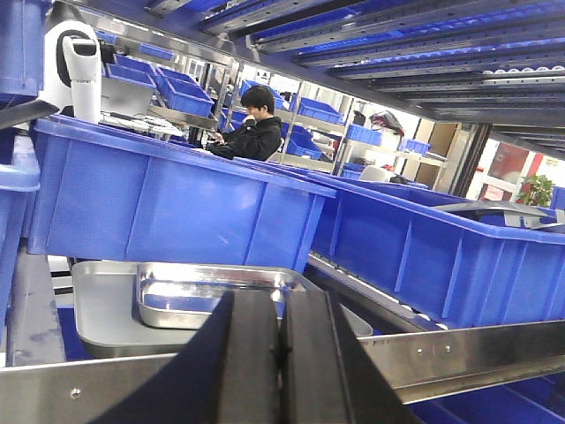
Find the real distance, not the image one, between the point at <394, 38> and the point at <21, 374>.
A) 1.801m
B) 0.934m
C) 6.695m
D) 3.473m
B)
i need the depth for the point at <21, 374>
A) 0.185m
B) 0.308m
B)
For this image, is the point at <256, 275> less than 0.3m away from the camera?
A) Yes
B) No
B)
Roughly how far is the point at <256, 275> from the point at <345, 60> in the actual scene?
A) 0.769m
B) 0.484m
A)
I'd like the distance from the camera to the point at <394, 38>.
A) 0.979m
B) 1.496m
A)
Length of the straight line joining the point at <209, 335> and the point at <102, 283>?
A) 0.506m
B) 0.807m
A)
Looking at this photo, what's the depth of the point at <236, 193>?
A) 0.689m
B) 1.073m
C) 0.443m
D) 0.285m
A)
